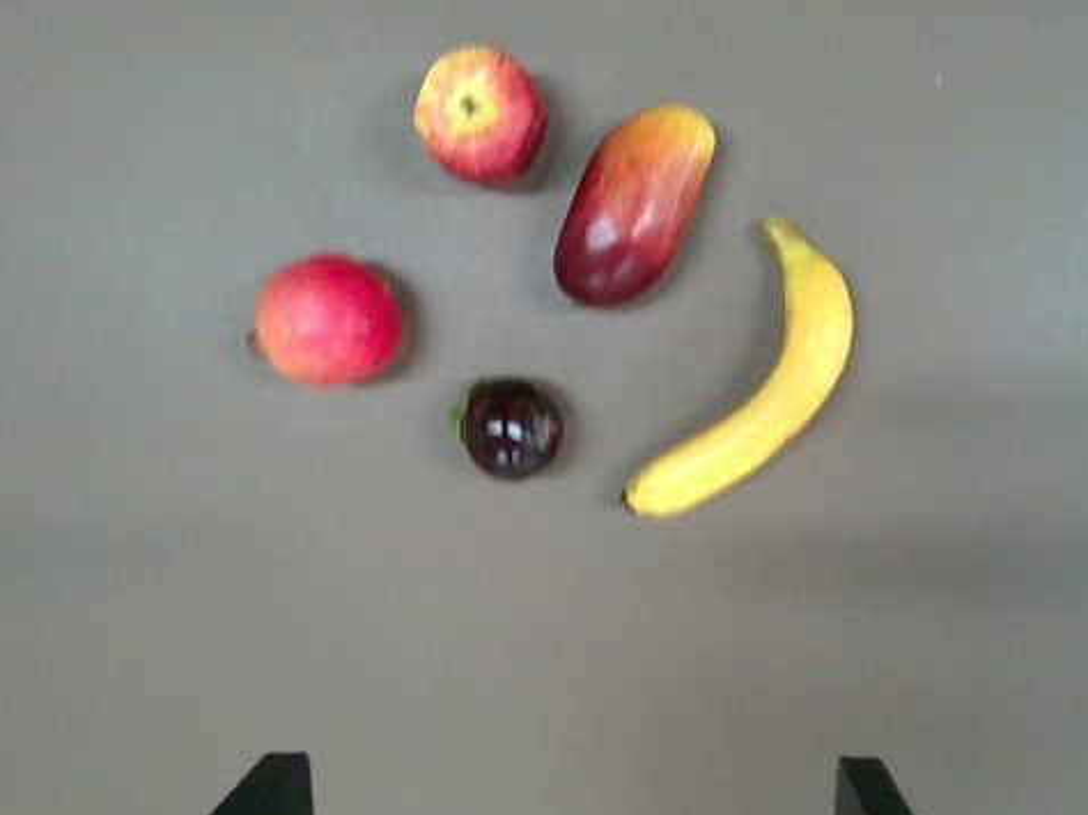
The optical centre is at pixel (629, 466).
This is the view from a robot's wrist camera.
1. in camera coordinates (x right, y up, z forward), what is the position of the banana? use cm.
(5.6, 0.9, 51.3)
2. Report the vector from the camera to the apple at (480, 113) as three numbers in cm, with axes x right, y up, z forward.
(-7.8, 18.5, 46.4)
